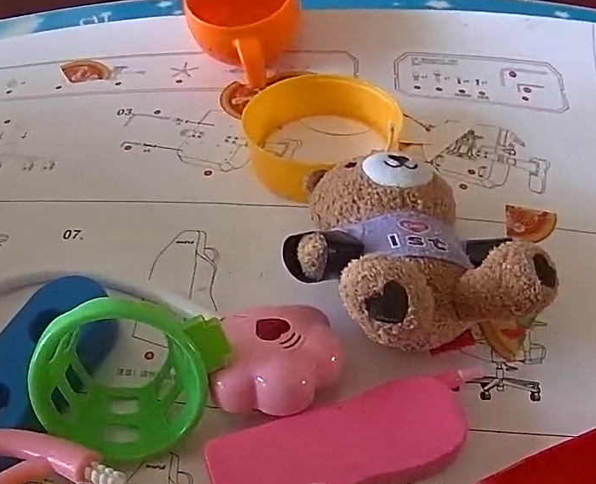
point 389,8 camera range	0.40 meters.
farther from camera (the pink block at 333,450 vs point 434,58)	Point 434,58.
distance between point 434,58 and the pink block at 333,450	0.27 meters.
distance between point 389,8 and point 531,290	0.26 meters.
